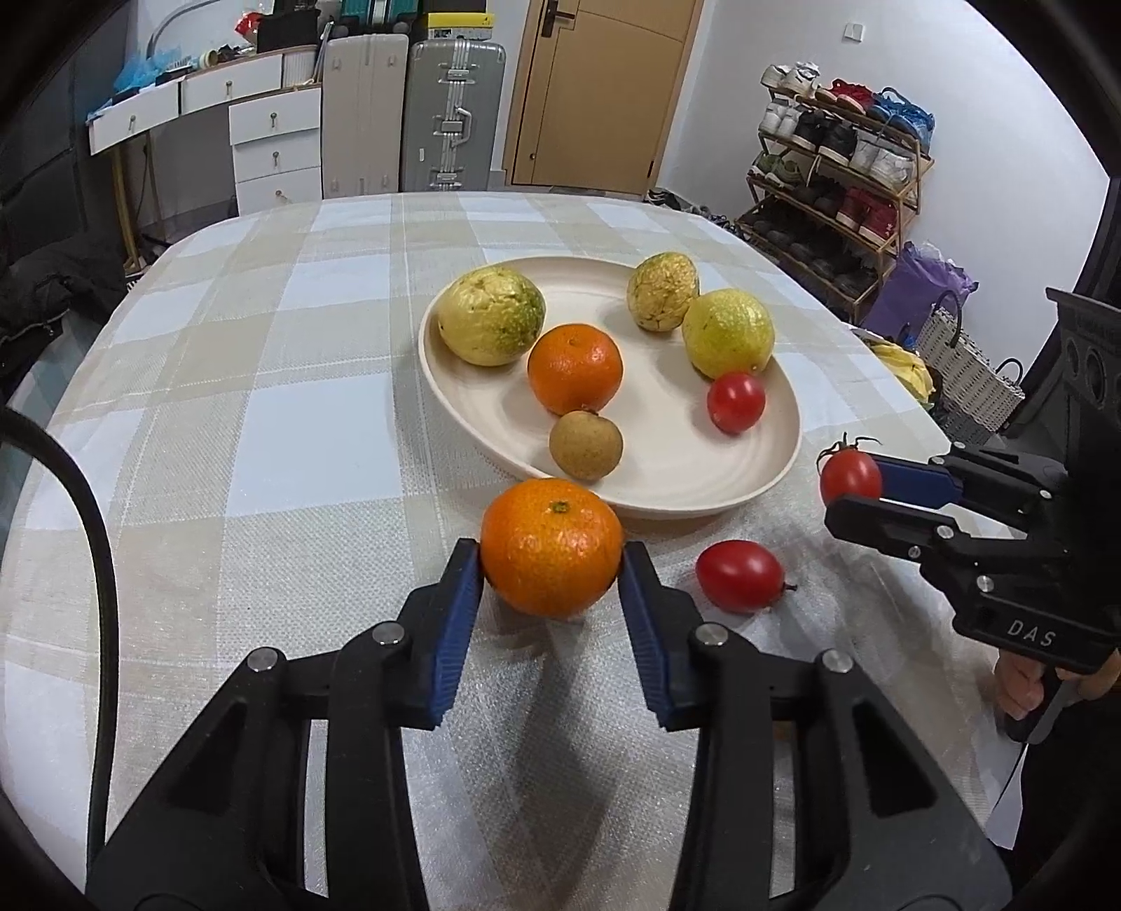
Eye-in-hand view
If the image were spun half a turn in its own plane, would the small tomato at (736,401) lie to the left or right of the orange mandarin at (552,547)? left
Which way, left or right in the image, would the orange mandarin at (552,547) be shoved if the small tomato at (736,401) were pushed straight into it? left
